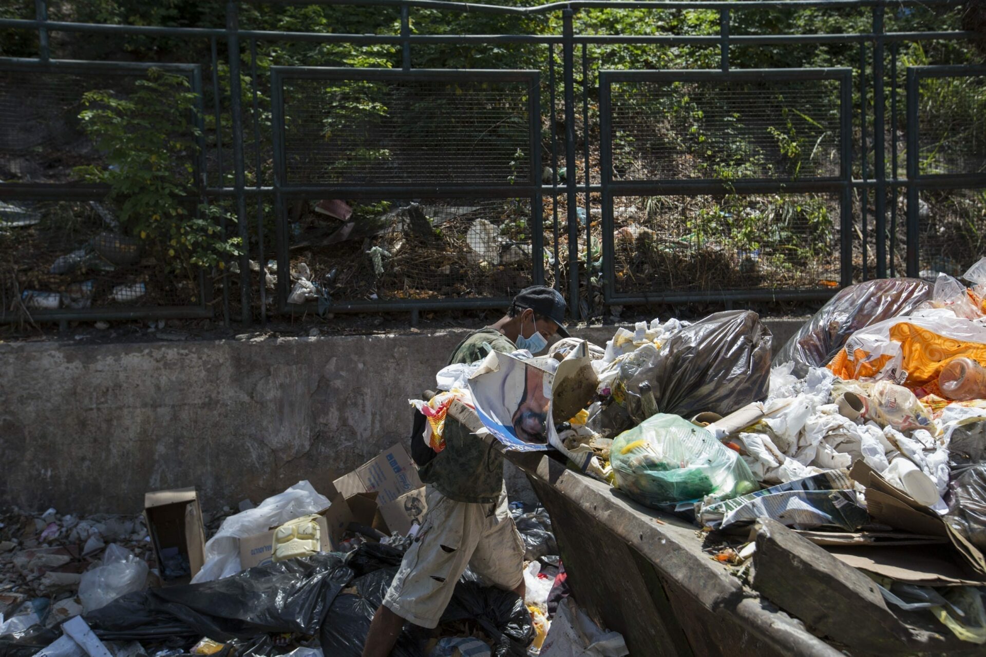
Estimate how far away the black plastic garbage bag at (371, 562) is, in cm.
379.3
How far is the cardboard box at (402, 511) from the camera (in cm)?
433.2
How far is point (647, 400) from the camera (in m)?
2.760
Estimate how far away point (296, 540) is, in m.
3.994
